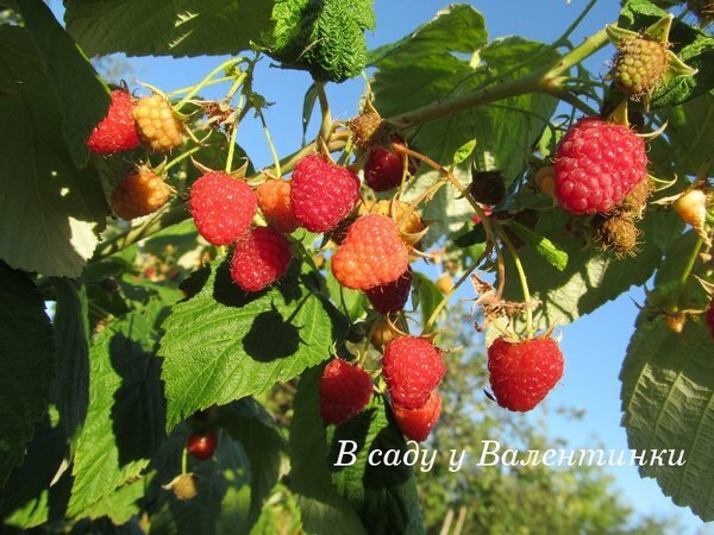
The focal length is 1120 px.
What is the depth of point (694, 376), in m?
0.33
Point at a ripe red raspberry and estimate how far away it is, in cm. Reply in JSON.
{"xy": [597, 165], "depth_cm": 25.6}
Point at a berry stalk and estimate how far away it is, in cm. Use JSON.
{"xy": [507, 88], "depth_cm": 29.5}
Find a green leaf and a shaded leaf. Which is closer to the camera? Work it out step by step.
Green leaf: at (451, 81), depth ≈ 38.0 cm
Shaded leaf: at (120, 407), depth ≈ 33.5 cm
Compare the depths: 33.5 < 38.0
Closer to the camera: shaded leaf
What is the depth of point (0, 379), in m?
0.27
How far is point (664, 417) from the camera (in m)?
0.34
